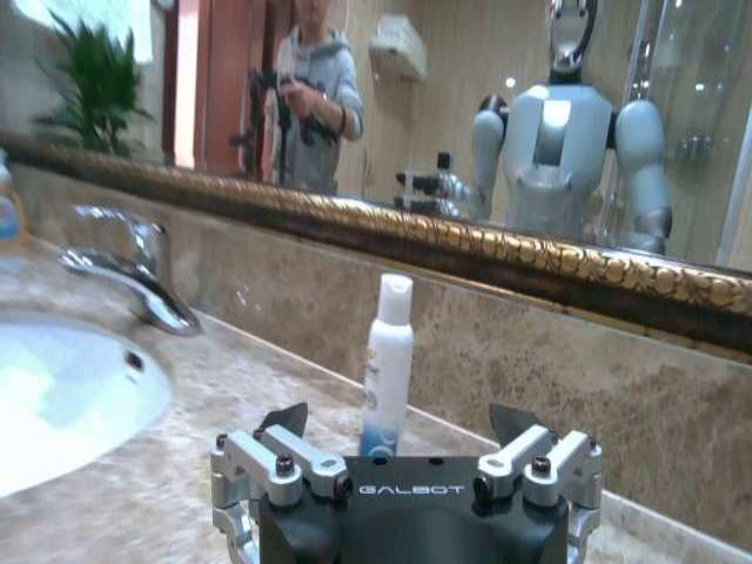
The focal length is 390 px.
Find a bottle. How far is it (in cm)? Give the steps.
Pixel: (385, 364)
Edges: (365, 363), (412, 367)
Span in the image = sqrt((412 - 365)^2 + (367 - 363)^2) = 47 px
True span: about 3.9 cm
Depth = focal length * true span / span in the image = 390 * 3.9 / 47 = 32.4 cm
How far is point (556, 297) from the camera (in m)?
0.393
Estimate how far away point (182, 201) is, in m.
0.658
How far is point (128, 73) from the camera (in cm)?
114.3
